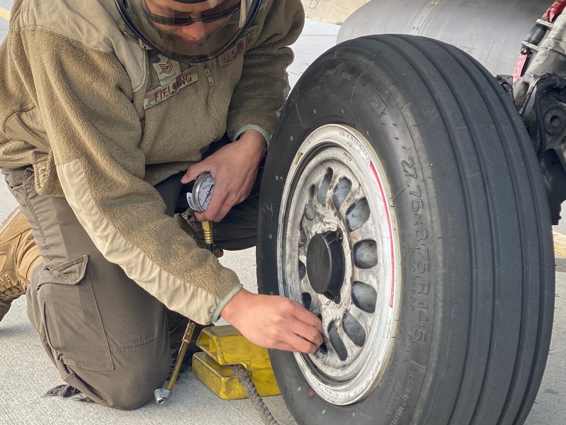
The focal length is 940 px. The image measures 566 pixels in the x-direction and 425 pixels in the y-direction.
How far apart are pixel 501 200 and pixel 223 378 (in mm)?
910

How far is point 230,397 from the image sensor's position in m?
2.21

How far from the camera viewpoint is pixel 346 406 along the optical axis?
5.95ft

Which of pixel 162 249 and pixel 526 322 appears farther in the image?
pixel 162 249

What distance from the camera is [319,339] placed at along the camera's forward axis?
1.89 metres

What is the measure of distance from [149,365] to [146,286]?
34cm

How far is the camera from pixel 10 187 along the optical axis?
90.2 inches

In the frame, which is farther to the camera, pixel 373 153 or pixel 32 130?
pixel 32 130

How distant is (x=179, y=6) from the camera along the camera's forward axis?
1.82 m

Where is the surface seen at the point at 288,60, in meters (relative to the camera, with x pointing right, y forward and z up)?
(0.01, 2.51, 0.41)

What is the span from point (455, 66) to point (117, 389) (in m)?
1.05

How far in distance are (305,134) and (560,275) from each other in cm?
153

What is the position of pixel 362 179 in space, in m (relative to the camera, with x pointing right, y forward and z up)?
(0.15, 1.76, 0.06)

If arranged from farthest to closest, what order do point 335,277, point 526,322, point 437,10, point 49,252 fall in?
point 437,10
point 49,252
point 335,277
point 526,322

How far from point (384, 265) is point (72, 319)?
84cm

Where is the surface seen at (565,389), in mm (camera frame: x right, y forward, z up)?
(698, 2321, -436)

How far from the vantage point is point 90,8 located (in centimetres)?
191

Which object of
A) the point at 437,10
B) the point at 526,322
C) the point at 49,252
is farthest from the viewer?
the point at 437,10

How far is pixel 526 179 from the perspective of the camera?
5.18 feet

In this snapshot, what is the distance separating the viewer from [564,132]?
5.61 ft

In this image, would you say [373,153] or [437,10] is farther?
[437,10]

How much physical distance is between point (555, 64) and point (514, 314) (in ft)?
1.83

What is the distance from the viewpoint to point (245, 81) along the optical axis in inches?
96.3
